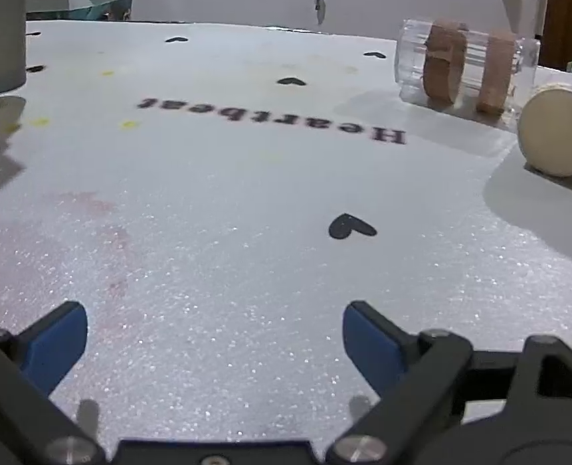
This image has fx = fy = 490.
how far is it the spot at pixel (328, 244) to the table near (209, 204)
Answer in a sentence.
That's roughly 7 centimeters.
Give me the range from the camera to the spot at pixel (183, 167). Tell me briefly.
Roughly 30 centimeters from the viewpoint.
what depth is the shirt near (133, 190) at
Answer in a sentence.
This photo doesn't show any shirt.
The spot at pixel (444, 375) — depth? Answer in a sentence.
Its depth is about 8 centimeters.
